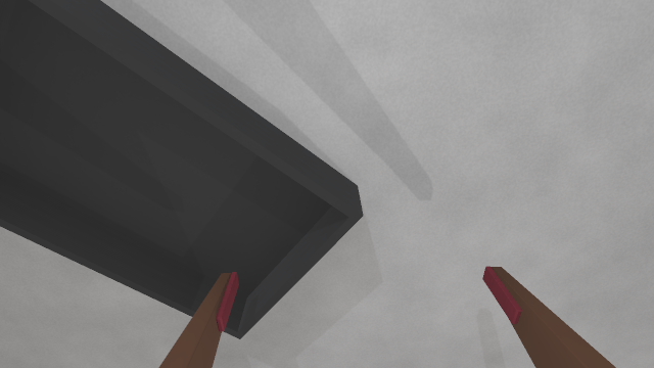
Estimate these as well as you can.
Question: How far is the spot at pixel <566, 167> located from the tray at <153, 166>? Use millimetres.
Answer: 142

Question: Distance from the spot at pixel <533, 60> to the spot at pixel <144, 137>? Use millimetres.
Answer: 122

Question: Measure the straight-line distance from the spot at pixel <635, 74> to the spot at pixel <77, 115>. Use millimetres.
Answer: 171

